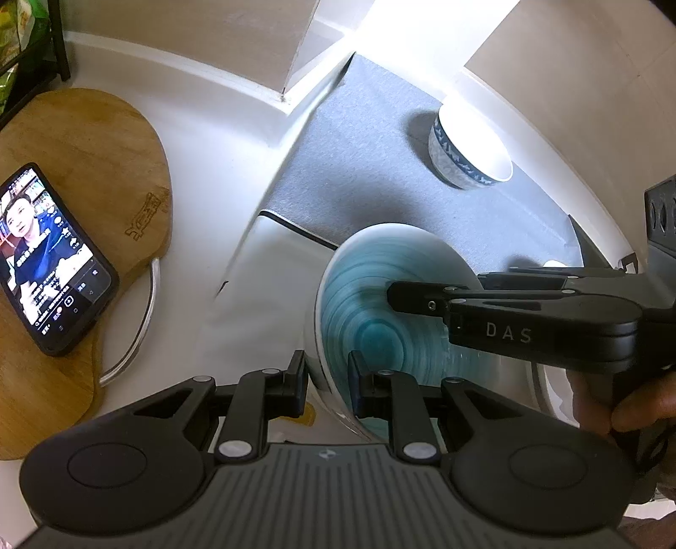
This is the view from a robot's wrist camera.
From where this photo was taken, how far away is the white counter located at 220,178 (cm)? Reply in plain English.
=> Somewhere near 25.1 centimetres.
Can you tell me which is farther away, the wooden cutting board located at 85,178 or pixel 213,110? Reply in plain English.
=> Pixel 213,110, by depth.
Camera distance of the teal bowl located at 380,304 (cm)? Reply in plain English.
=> The camera is 18.8 centimetres from the teal bowl located at 380,304.
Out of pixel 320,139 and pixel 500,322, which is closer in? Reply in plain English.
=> Pretty sure it's pixel 500,322.
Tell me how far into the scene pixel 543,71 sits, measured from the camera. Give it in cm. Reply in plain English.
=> It's about 36.2 centimetres away.
